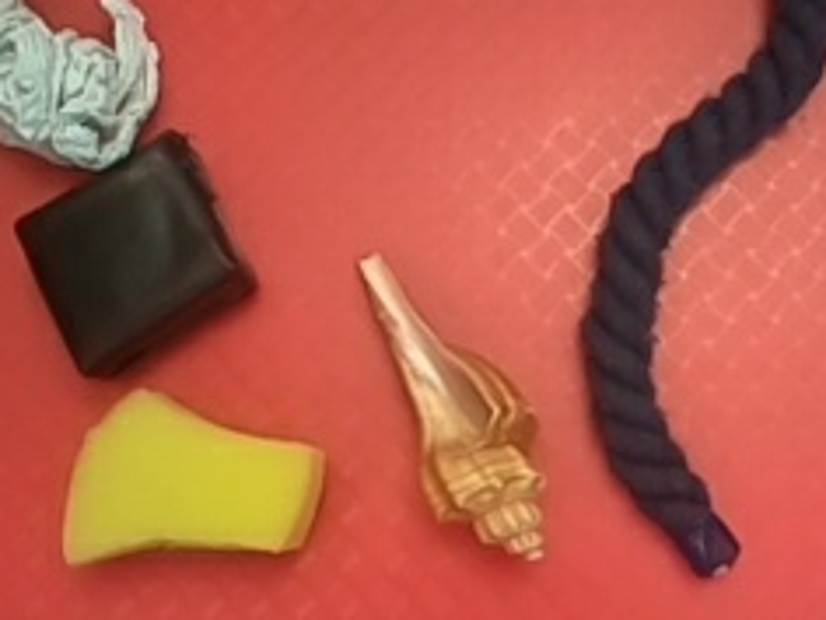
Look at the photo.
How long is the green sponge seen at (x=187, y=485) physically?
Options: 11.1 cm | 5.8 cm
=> 5.8 cm
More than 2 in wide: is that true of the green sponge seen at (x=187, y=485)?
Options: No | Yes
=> No
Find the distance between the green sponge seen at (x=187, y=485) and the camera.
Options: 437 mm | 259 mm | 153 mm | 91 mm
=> 259 mm
